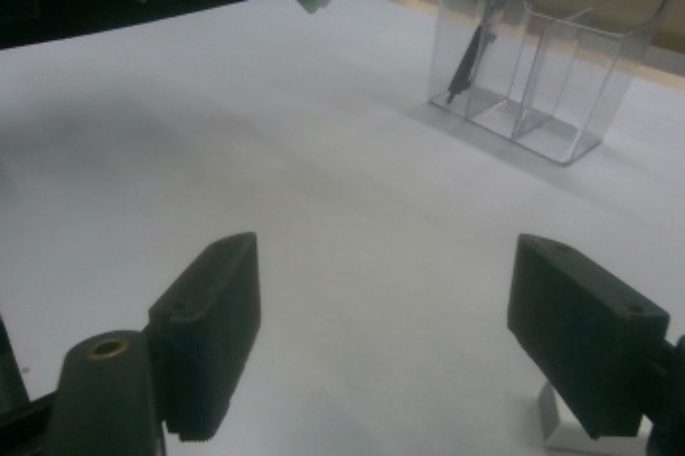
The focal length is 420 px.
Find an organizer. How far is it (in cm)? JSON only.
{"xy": [535, 58], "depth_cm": 26.0}
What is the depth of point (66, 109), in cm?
33.6
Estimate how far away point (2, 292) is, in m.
0.203
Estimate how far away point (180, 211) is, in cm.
24.7
